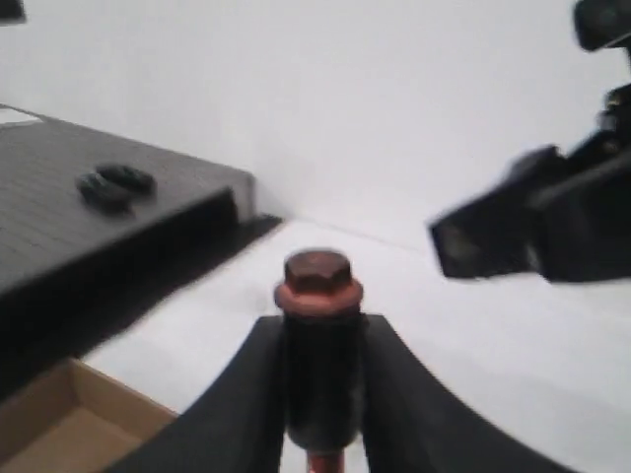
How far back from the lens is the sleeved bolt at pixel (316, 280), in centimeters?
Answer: 9.9 centimetres.
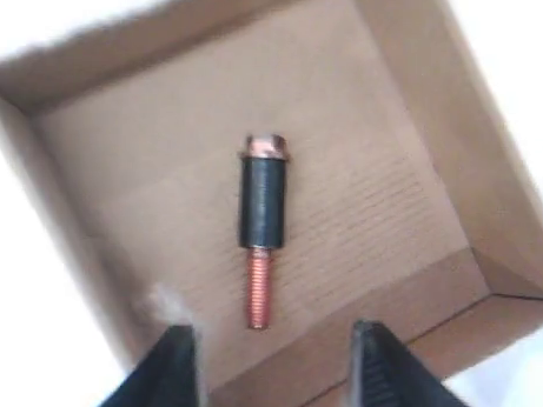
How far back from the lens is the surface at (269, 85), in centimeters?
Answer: 28.3 centimetres.
